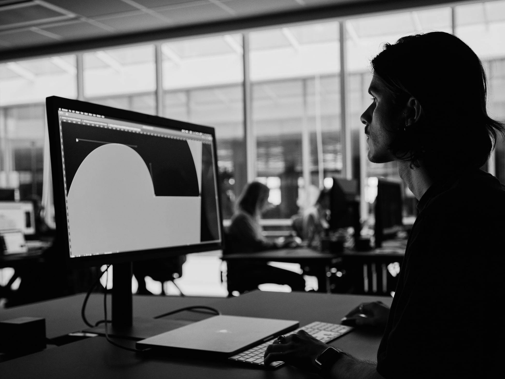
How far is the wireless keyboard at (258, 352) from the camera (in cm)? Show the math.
Edges: (229, 359), (351, 328)
Actual size ≈ 28.7 cm
Size in the image = √((351 - 229)² + (359 - 328)²) = 126 px
Focal length ≈ 530 px
Distance from the camera = focal length · actual size / size in the image = 530 · 28.7 / 126 = 120.7 cm
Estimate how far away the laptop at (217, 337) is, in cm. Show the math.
Edges: (136, 345), (298, 322)
Actual size ≈ 36.4 cm
Size in the image = √((298 - 136)² + (345 - 322)²) = 164 px
Distance from the camera = focal length · actual size / size in the image = 530 · 36.4 / 164 = 117.6 cm
